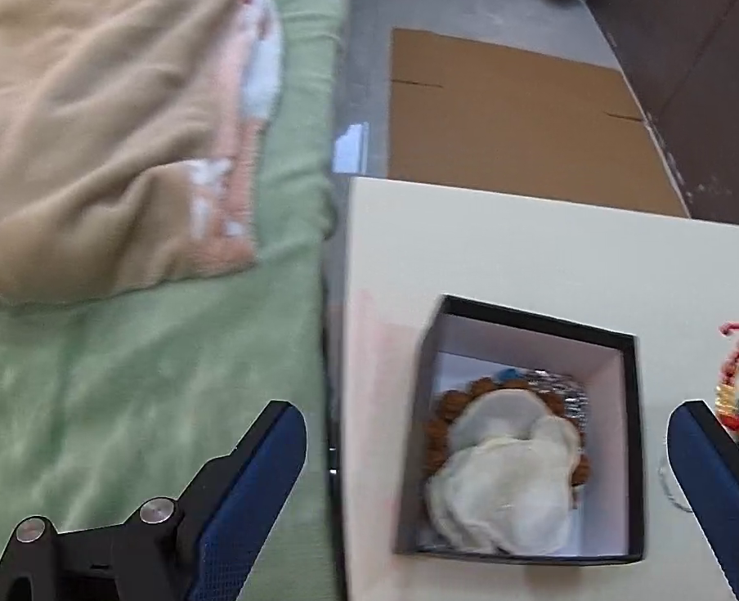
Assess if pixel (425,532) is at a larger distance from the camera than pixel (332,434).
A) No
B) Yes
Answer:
A) No
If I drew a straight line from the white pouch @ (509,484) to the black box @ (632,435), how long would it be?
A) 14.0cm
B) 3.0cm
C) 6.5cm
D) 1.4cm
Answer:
C) 6.5cm
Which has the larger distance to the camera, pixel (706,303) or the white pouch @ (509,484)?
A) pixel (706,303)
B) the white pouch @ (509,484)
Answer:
A) pixel (706,303)
